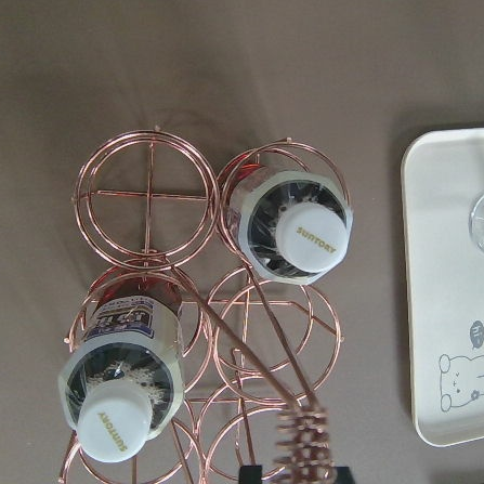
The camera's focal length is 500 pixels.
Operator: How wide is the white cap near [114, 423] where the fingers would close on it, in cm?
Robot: 3.0 cm
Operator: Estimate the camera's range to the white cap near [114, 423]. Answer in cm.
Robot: 21.3 cm
